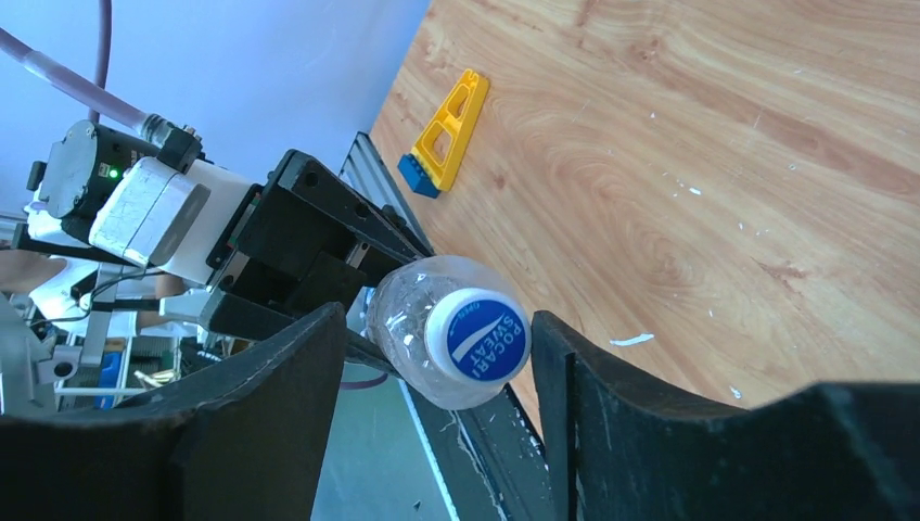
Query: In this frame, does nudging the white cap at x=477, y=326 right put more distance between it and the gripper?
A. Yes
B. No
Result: A
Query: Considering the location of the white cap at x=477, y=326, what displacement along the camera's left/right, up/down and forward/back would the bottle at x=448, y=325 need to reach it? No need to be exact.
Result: 8 millimeters right, 0 millimeters down and 0 millimeters forward
